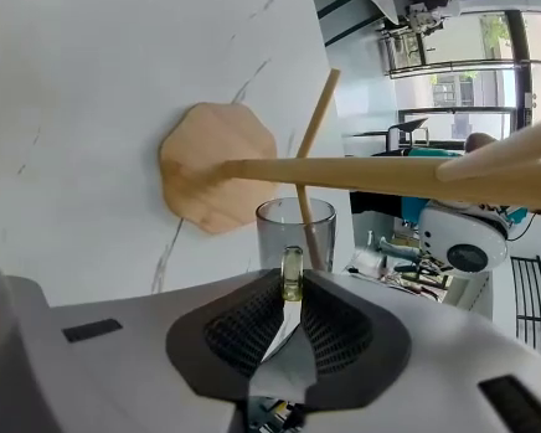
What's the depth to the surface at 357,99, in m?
1.90 m

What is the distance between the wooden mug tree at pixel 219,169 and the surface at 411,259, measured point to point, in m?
3.71 m

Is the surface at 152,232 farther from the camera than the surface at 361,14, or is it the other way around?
the surface at 361,14

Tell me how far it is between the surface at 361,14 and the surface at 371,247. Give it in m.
3.87 m

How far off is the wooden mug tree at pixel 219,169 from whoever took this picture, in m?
0.22 m

